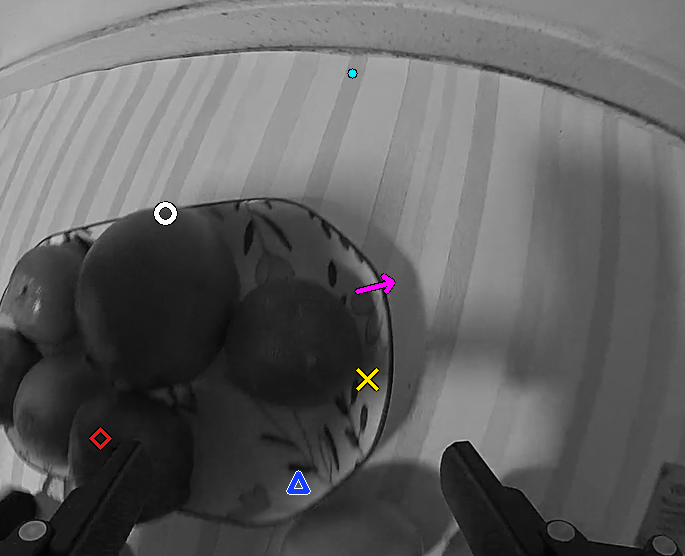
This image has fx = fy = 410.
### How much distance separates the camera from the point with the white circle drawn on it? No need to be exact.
16 cm

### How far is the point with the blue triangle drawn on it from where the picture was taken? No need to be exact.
17 cm

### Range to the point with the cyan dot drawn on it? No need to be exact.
24 cm

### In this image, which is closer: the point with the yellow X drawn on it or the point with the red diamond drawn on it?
the point with the red diamond drawn on it

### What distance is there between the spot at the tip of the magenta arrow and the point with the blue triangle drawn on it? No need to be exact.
11 cm

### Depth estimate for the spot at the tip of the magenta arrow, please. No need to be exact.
20 cm

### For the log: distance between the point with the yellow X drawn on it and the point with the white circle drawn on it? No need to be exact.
11 cm

